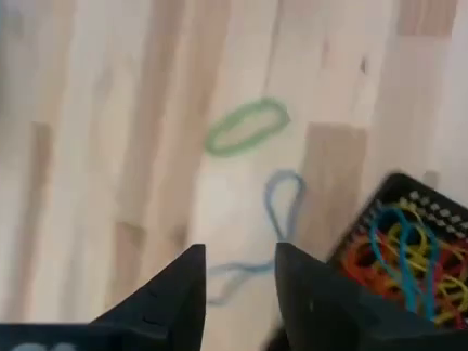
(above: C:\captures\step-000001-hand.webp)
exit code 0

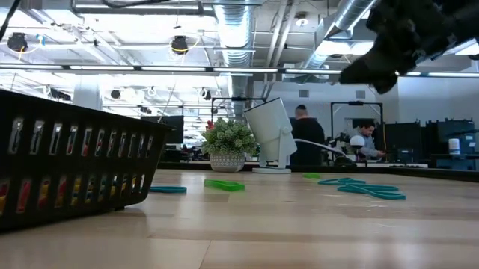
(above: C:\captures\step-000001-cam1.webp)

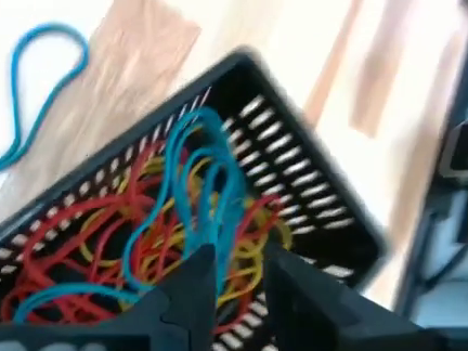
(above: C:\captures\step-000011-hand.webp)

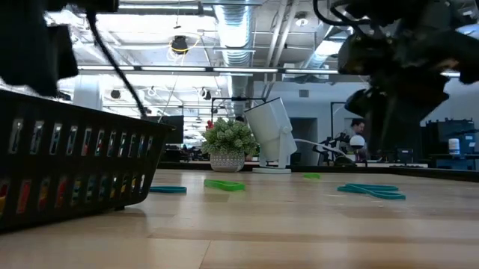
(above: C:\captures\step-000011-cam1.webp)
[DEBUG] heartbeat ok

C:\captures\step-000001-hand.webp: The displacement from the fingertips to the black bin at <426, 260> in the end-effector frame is 5.6 in to the right, 2.8 in down and 4.7 in forward.
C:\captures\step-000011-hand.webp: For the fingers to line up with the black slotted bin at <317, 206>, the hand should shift 1.6 in to the right.
